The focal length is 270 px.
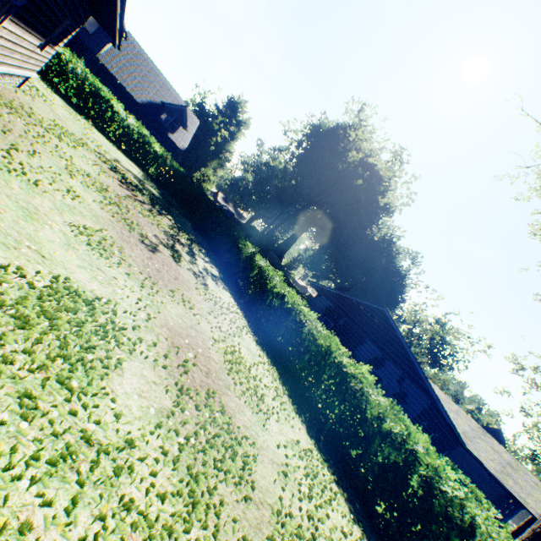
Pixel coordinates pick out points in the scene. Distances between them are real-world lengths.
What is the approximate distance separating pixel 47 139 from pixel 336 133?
43.3m

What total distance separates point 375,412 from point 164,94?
36.3m

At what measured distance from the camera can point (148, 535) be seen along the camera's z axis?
2.64 m

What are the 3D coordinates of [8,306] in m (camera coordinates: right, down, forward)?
(-3.33, 0.46, 3.43)

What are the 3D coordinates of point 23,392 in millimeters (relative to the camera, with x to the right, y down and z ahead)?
(-2510, 1240, 2746)

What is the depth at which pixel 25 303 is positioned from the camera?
3660mm

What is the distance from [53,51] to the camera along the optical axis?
36.2 feet

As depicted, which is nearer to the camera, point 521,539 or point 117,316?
point 117,316

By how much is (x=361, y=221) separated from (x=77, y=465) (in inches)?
1847

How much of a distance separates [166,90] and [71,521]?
38129 millimetres

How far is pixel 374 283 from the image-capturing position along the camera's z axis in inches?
2101

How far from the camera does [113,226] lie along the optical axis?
8133 mm

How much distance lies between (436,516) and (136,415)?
7.69 meters

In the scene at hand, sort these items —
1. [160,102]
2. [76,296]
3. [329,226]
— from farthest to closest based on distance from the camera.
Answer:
[329,226]
[160,102]
[76,296]

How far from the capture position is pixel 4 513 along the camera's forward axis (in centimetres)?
204

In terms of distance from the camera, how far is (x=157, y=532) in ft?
8.99

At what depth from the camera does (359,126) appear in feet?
143

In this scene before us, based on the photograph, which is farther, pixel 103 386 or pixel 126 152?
pixel 126 152

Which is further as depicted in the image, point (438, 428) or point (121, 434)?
point (438, 428)

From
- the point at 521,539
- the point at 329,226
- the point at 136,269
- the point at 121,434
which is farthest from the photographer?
the point at 329,226

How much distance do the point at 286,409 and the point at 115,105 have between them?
22.4 m

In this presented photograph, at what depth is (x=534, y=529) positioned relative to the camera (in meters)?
9.95

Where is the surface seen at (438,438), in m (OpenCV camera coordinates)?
(12.48, 12.48, 20.12)
